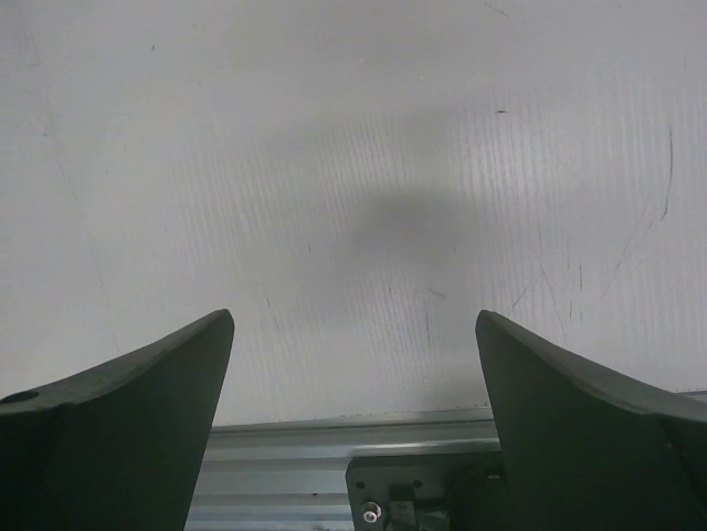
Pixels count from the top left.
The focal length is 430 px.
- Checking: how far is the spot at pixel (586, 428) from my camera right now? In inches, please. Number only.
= 3
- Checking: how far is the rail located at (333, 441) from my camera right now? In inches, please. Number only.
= 12
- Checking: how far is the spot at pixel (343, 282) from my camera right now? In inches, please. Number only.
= 11
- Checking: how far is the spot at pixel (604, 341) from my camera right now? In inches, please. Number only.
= 10
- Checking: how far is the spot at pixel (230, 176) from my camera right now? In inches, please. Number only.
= 11
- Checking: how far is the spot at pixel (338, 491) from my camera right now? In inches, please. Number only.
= 12
